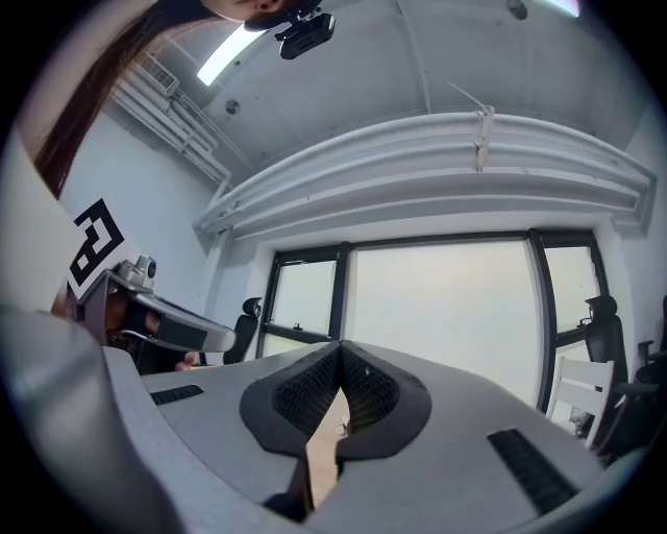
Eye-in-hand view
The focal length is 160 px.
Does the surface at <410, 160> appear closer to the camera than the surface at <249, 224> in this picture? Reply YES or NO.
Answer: YES
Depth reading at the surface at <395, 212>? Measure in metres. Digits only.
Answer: 1.06
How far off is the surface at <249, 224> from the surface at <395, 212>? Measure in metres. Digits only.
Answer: 1.69
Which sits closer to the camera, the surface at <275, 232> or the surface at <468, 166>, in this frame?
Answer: surface at <468, 166>
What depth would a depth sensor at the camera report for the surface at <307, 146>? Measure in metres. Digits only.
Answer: 1.79
